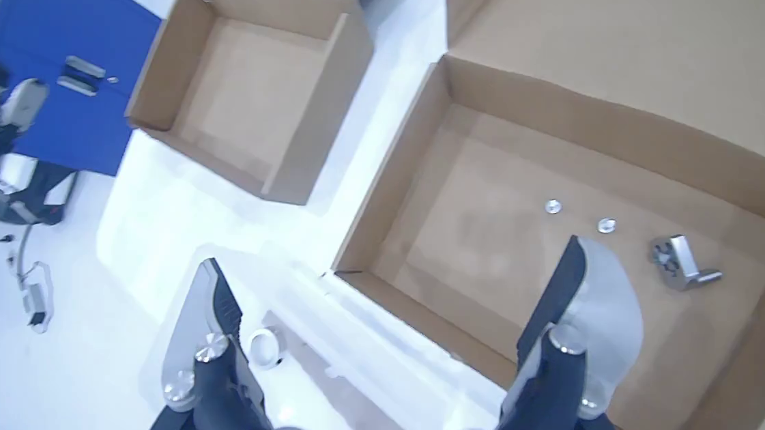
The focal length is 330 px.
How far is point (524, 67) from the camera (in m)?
0.26
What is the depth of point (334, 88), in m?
0.36
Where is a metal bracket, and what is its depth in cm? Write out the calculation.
Location: (682, 260)
Edges: (664, 282), (692, 254)
Span in pixels = √((692 − 664)² + (282 − 254)²) = 40 px
Physical span ≈ 2.9 cm
Distance from the camera = focal length × physical span ÷ span in pixels = 330 × 2.9 ÷ 40 = 23.9 cm
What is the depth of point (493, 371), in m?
0.26
